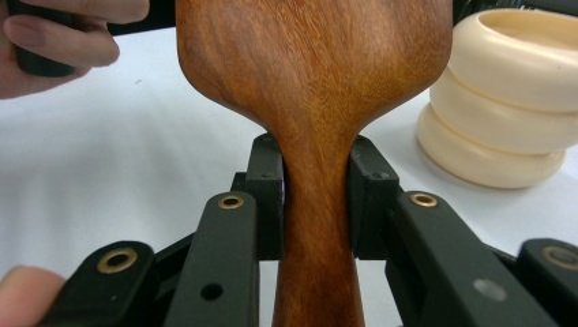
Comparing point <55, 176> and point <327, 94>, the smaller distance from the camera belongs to point <327, 94>.
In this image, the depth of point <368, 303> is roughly 6.0 inches.
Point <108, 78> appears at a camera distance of 12.9 inches.
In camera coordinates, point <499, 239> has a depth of 7.3 inches.
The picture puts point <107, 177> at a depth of 8.5 inches.
